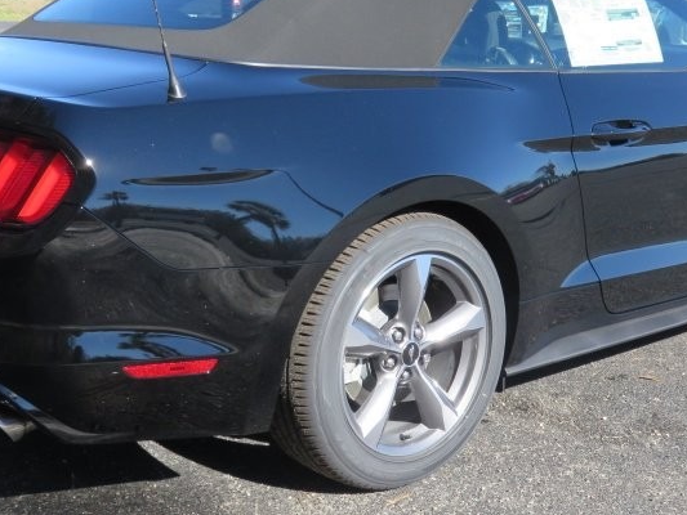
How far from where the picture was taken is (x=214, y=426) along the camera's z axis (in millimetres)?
2887

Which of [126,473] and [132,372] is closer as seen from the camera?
[132,372]

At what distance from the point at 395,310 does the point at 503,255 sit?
0.39m

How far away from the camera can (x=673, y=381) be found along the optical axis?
4156mm

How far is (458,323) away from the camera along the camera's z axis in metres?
3.30

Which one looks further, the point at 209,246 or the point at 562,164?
the point at 562,164

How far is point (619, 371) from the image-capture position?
13.9ft

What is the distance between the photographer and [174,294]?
269 cm

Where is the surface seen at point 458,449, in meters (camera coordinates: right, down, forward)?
(0.33, 0.56, 3.42)

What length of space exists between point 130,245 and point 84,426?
17.9 inches

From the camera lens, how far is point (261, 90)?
287cm

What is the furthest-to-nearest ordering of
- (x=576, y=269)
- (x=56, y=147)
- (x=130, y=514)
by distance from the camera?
(x=576, y=269) > (x=130, y=514) > (x=56, y=147)

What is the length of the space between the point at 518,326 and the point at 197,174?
1.22 meters

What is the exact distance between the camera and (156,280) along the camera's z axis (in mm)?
2664

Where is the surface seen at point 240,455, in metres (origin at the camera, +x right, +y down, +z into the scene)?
(-0.30, 0.58, 3.44)

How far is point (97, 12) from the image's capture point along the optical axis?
3.76 meters

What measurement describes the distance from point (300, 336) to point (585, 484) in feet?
3.16

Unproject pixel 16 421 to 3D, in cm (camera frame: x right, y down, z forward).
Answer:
(-76, 38, 273)

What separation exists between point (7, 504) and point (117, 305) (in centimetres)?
78

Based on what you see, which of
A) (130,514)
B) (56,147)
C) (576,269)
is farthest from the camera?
(576,269)

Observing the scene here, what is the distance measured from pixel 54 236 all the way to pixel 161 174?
0.90 feet

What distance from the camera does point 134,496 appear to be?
315cm
